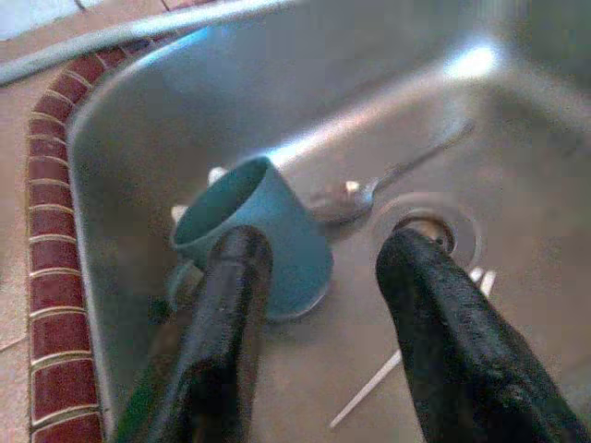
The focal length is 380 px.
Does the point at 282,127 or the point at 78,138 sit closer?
the point at 78,138

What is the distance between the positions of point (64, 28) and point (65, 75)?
0.204 feet

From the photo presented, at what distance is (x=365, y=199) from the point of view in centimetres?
31.9

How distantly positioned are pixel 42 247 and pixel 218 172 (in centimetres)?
17.0

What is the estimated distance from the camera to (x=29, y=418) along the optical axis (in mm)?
109

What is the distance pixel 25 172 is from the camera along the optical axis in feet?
0.591

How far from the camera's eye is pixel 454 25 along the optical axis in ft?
1.093

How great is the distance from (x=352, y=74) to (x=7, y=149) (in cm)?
25.4

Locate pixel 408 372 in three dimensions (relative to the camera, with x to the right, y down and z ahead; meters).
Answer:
(0.024, 0.033, 0.081)

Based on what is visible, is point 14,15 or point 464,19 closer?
point 14,15

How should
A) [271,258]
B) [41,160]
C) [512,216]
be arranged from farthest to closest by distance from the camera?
[512,216] → [41,160] → [271,258]

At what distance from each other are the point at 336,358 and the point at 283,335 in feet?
0.137

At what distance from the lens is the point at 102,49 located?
0.766 feet

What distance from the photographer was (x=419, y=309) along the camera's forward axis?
7.5 centimetres

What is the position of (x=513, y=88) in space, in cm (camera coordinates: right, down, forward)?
(20.4, -12.5, 35.0)

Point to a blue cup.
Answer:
(294, 242)

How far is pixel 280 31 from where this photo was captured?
263mm

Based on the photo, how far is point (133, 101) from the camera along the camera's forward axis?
0.768 ft
